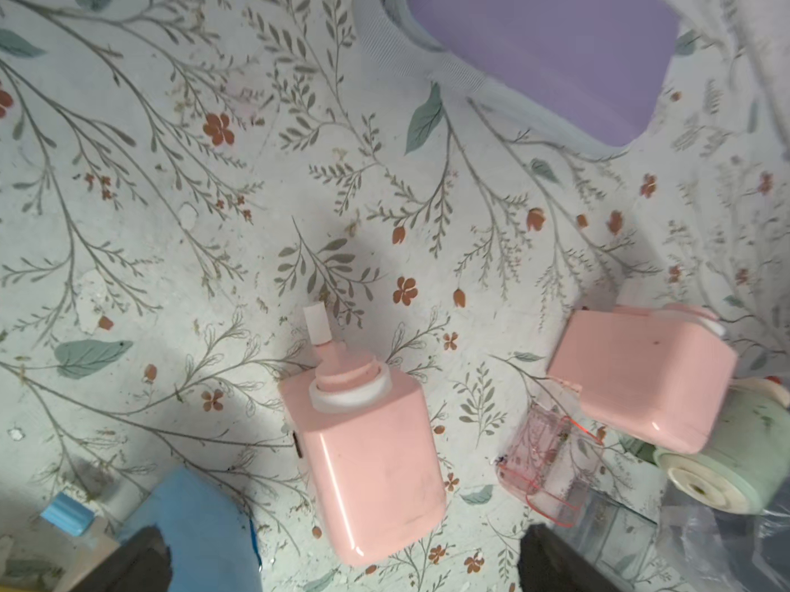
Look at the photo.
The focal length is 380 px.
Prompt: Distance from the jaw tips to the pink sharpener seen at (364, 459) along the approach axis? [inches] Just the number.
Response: 1.8

